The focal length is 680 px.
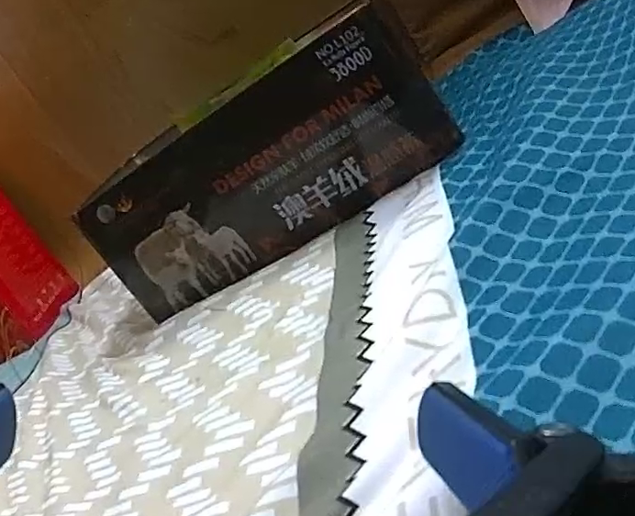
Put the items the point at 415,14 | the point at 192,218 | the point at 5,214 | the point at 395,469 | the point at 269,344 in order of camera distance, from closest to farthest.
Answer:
the point at 395,469 < the point at 269,344 < the point at 192,218 < the point at 415,14 < the point at 5,214

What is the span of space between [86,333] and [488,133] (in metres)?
0.296

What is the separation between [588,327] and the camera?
0.166 metres

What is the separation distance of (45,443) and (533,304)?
255 mm

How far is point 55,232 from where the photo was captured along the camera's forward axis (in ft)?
1.895

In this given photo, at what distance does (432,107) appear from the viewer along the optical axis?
0.932 ft

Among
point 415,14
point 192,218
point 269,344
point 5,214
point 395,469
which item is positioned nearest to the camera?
point 395,469

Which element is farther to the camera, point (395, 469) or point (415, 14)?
point (415, 14)

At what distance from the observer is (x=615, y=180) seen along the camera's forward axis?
0.673 ft

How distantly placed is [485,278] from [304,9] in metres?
0.305

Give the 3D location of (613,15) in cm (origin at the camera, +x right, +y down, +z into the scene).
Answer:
(14.6, -11.4, 29.3)

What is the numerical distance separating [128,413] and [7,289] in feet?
0.919

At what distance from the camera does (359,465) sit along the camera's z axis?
0.590ft

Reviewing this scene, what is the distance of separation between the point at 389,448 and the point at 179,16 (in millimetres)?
383

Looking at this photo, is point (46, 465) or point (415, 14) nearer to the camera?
point (46, 465)

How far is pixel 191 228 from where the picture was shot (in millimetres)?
335

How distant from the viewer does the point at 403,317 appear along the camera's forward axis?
0.222 metres

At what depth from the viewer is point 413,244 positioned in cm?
25.8

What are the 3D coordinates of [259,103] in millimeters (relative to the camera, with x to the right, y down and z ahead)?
(-25, -68, 295)

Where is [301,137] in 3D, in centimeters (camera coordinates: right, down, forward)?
(-0.7, -5.4, 30.4)

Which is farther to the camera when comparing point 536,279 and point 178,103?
point 178,103

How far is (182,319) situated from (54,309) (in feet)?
0.849

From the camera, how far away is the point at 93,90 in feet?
1.662
